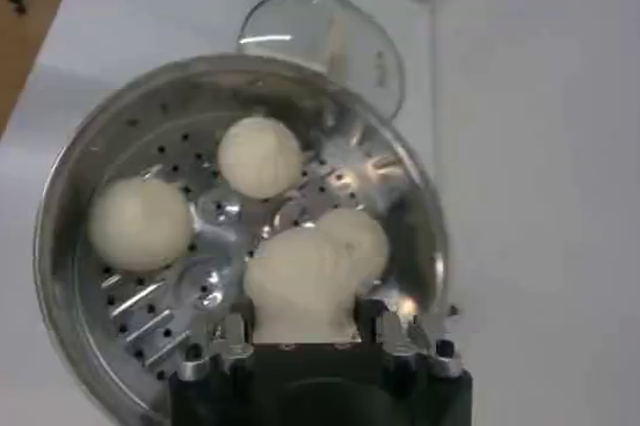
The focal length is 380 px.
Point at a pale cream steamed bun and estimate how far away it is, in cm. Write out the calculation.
Pixel: (139, 212)
Edge pixels: (88, 224), (191, 224)
Size in the image = 191 - 88 = 103 px
True size ≈ 7.8 cm
Depth = focal length × true size / size in the image = 380 × 7.8 / 103 = 28.8 cm
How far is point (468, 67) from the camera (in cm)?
68.0
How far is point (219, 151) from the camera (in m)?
0.34
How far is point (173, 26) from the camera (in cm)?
57.4
